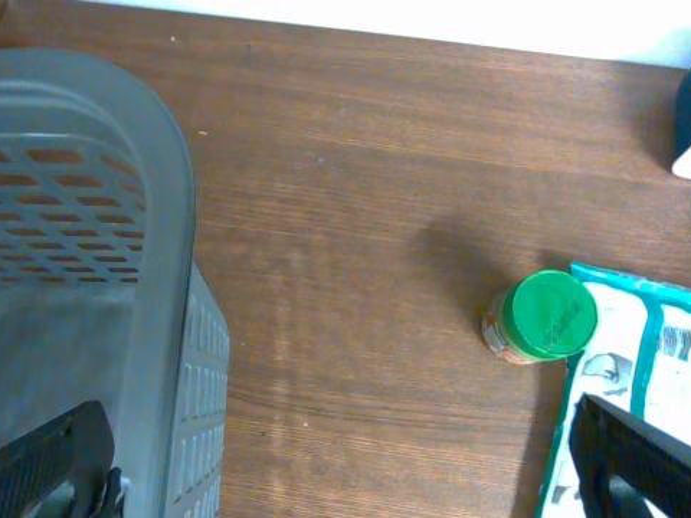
With respect to the fingers, the grey basket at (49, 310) is located on the left.
The lateral correction needed for the jar is to the right.
The range from the camera to the jar is 35.5cm.
